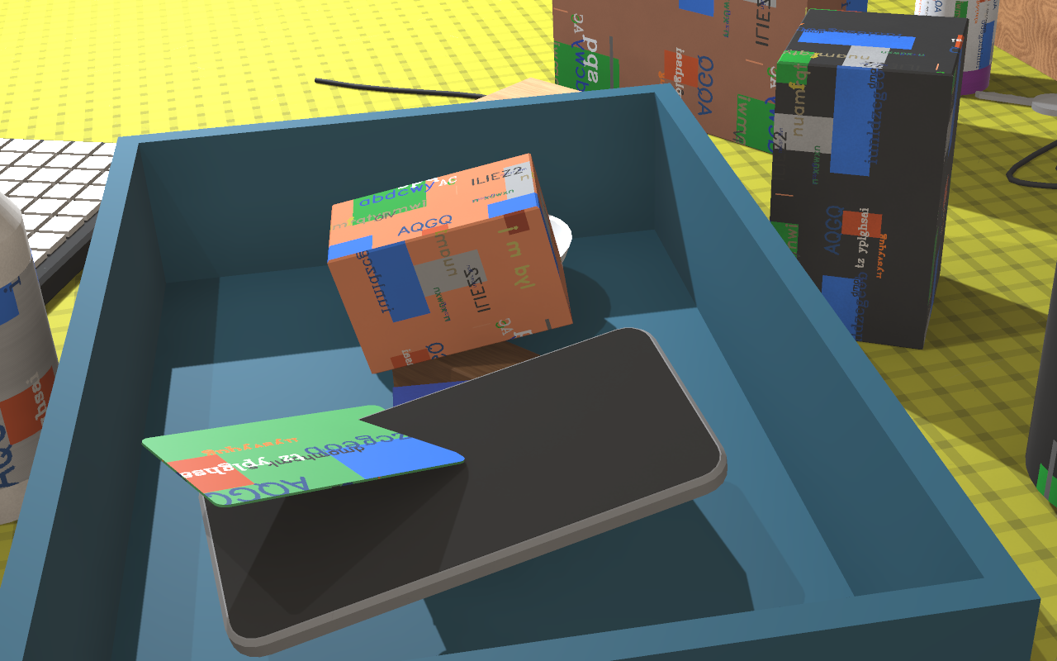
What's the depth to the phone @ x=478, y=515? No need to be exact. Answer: 43 centimetres
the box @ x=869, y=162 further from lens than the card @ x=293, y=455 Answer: Yes
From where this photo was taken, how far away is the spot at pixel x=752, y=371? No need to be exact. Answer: 55 centimetres
